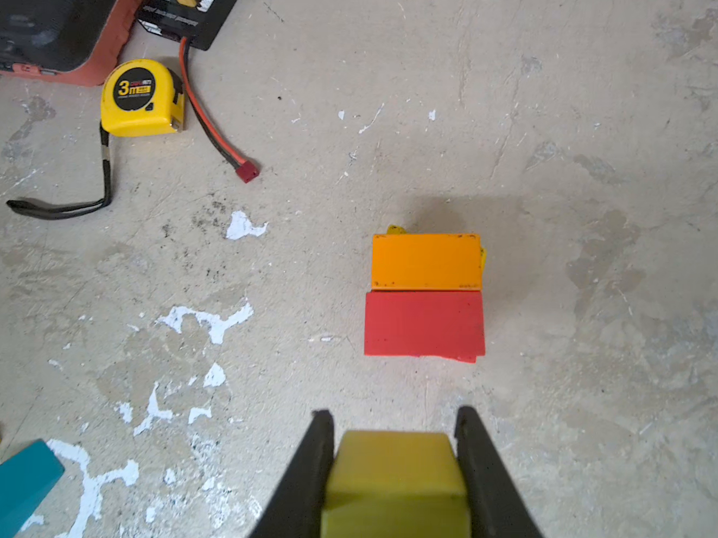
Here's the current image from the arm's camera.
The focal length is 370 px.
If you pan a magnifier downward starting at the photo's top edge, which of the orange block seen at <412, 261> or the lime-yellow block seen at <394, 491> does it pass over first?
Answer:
the orange block
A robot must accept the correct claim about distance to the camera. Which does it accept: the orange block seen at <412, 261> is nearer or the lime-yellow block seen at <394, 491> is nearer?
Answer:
the lime-yellow block is nearer
